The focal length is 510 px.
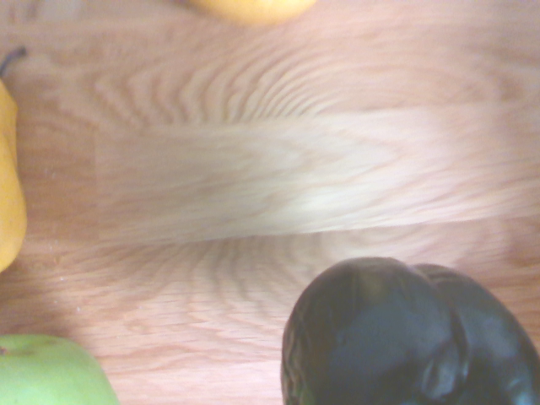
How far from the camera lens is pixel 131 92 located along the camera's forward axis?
220 millimetres

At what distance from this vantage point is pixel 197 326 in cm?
21.1

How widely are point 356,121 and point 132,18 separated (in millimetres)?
107

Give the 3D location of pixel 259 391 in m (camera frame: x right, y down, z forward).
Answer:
(-0.005, 0.079, 0.210)

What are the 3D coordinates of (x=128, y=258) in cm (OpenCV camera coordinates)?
(-5.9, 2.5, 21.4)

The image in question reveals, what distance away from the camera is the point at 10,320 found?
0.689 feet

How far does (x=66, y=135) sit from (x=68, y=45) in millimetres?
39

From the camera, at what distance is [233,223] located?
216mm

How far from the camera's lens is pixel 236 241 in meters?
0.215

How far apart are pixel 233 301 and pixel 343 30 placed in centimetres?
12.5

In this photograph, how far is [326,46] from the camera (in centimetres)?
22.2

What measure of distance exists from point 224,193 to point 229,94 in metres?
0.043

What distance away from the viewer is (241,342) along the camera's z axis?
21.1 centimetres

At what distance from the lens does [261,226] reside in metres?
0.216

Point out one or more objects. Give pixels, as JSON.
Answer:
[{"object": "glossy blackish plum", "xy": [405, 338]}]
